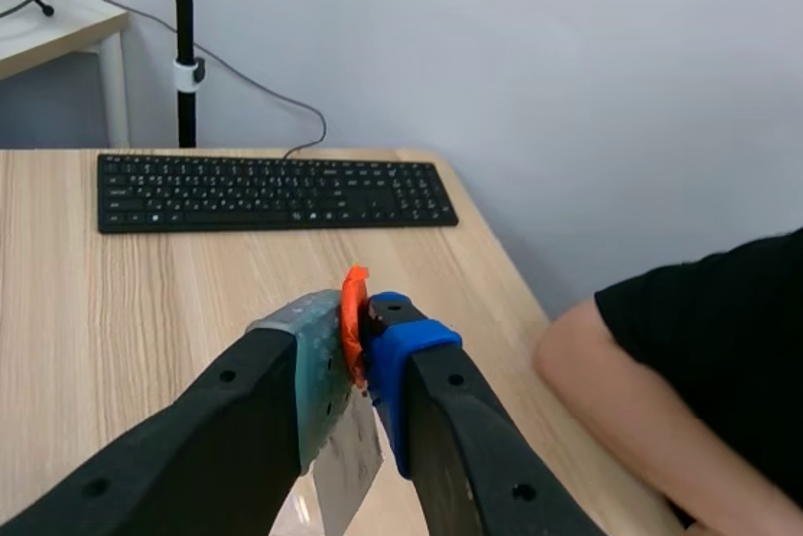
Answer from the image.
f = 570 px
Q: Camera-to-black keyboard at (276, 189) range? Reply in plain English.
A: Approximately 26.2 in.
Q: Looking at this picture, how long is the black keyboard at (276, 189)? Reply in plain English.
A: I make the black keyboard at (276, 189) about 16.2 in.
